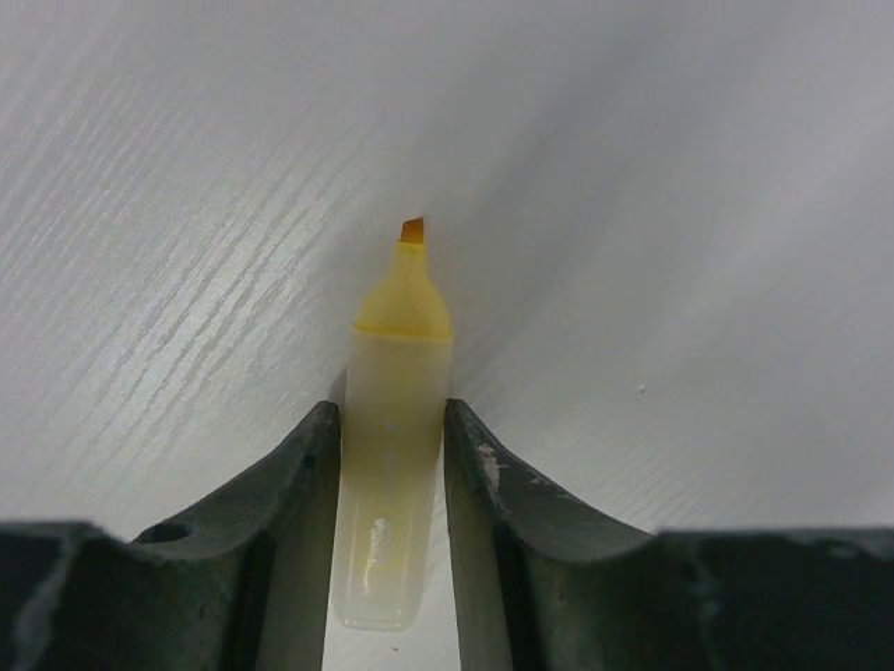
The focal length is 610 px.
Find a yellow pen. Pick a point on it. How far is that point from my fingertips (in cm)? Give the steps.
Where the fingertips would meet: at (391, 412), depth ≈ 14.9 cm
Yellow pen: at (400, 355), depth ≈ 13.2 cm
Forward = object depth - fingertip depth = 13.2 - 14.9 = -1.7 cm
Right of the fingertips ≈ 0.2 cm
Down from the fingertips ≈ -1.5 cm
Distance = √(forward² + right² + down²) = √((-1.7)² + 0.2² + (-1.5)²) = 2.3 cm
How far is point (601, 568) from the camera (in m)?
0.042
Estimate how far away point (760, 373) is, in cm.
14.8
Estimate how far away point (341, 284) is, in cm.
14.2
